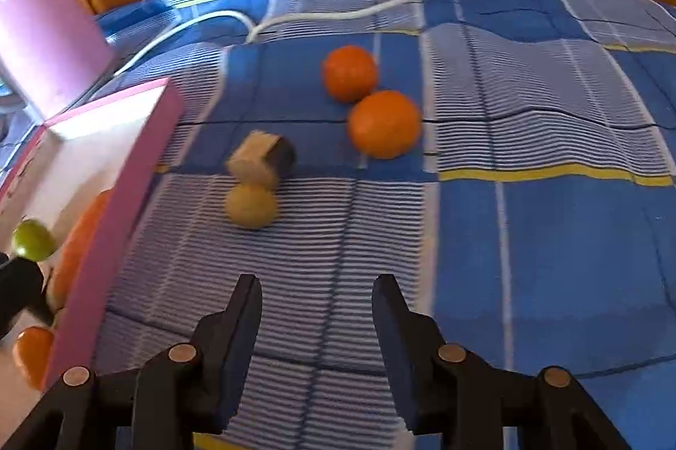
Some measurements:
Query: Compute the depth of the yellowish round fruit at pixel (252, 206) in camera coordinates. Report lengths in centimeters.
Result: 18.6 centimeters
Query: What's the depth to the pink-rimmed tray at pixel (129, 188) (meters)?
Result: 0.210 meters
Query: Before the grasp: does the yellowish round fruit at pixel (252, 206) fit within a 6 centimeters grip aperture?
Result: Yes
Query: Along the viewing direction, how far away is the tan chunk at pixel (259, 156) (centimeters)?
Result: 19.3 centimeters
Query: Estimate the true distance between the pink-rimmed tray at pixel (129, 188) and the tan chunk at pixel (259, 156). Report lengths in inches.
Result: 3.6 inches
